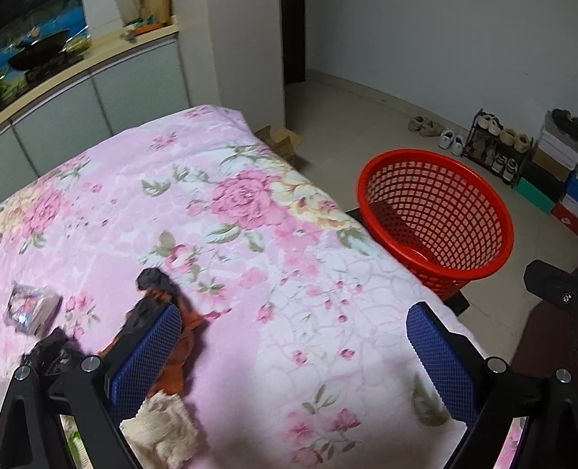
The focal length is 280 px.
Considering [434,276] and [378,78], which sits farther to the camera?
[378,78]

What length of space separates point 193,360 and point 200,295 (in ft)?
0.178

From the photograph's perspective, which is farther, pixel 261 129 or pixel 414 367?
pixel 261 129

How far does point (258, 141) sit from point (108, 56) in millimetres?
918

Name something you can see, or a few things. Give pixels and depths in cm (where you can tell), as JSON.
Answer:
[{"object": "pink floral cloth", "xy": [246, 272], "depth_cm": 22.7}, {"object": "basket", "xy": [436, 172], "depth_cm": 36.3}, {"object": "small crinkled silvery packet", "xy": [34, 307]}]

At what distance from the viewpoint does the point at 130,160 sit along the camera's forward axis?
0.336 metres

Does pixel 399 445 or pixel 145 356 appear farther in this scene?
pixel 399 445

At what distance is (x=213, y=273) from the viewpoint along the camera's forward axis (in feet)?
0.744

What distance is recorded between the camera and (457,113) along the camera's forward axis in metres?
1.549

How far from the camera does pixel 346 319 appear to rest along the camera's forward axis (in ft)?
0.645

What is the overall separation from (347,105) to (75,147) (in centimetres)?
177.7

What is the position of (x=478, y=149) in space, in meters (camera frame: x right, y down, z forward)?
(1.162, -0.514, 1.384)

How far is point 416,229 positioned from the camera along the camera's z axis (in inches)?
17.51

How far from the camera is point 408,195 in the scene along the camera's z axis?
0.403 m

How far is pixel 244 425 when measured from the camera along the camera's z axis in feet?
0.494

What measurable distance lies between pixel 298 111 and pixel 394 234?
64.10 inches

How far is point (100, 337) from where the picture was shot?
18.7 cm

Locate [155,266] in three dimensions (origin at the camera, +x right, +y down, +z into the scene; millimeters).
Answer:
(-120, 29, 233)
